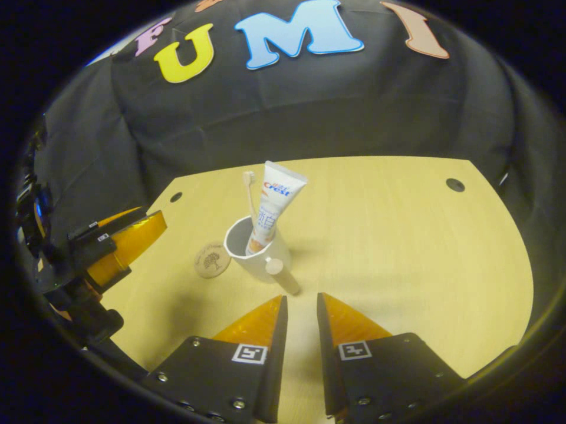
How far away does the white toothpaste tube @ (272, 204) sit from the point where this was shot in inches? Format: JSON
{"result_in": 7.8}

what is distance of the round cork coaster @ (211, 259) to the camera
Report lengths in inches. Format: JSON
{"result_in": 14.5}

Kindly provide the distance between the white toothpaste tube @ (272, 204) and the round cork coaster @ (211, 259). Report lengths in inches. Format: JSON
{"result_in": 10.0}

Estimate the distance between the camera and the surface at (441, 166). Report lengths in inches. Format: JSON
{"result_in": 15.4}

